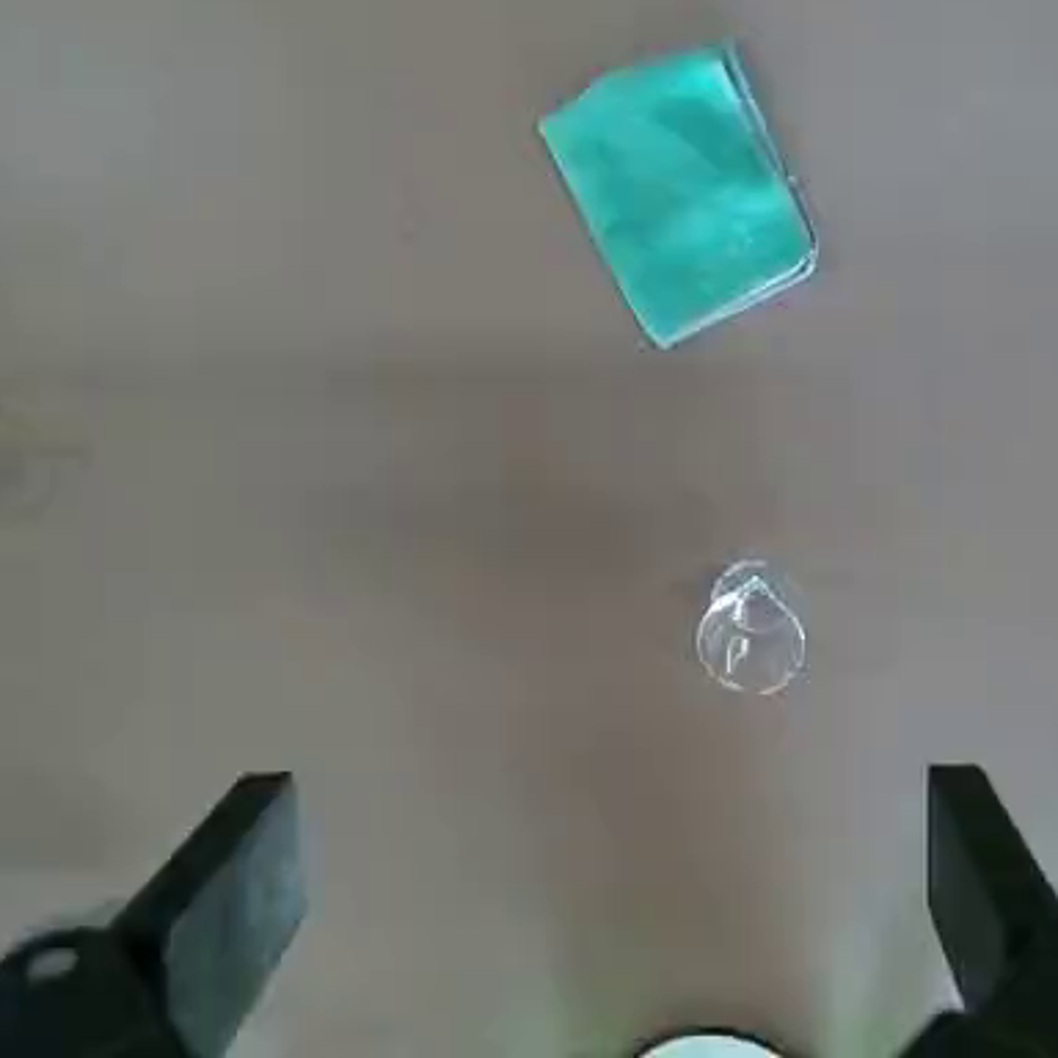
the green cloth, width
Give it in mm. No need to be exact. Number only.
115
